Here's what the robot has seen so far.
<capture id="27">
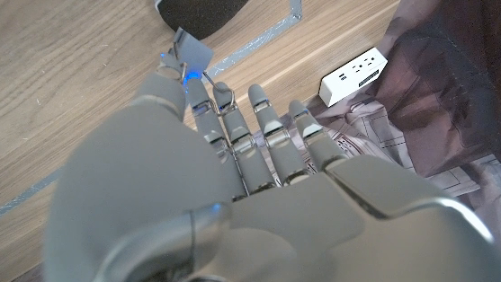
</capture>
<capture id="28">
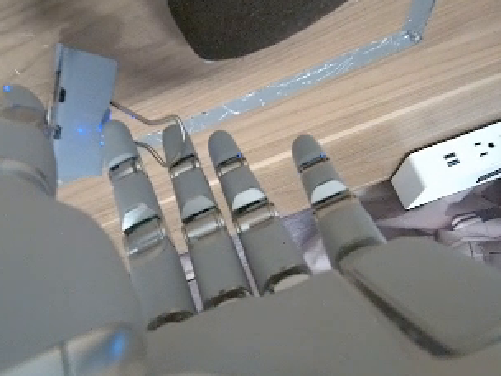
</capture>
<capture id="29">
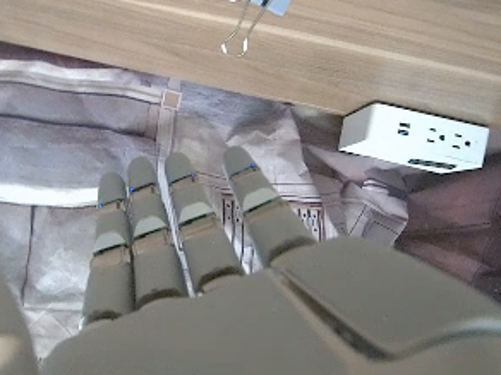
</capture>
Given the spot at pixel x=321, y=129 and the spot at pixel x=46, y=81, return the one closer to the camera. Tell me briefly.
The spot at pixel x=46, y=81 is closest.

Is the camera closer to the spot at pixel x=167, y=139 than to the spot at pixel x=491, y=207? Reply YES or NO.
YES.

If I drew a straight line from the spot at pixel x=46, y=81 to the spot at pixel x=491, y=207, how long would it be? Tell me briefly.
Somewhere around 25.3 inches.

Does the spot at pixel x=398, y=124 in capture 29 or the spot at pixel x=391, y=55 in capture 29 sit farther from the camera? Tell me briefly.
The spot at pixel x=398, y=124 in capture 29, it's more distant.

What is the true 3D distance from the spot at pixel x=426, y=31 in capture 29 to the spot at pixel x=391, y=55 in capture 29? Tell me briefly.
~1.7 inches

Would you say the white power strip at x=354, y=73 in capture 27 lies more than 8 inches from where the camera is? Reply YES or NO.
YES.

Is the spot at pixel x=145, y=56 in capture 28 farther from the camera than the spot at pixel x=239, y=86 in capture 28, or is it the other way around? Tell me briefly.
I'd go with the spot at pixel x=239, y=86 in capture 28.

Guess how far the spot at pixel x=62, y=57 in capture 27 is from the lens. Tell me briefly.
Around 7.7 inches.

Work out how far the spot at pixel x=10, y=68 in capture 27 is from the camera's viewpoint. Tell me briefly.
About 7.2 inches.

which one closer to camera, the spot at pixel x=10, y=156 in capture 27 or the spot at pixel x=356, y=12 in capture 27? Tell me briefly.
Looks like the spot at pixel x=10, y=156 in capture 27.

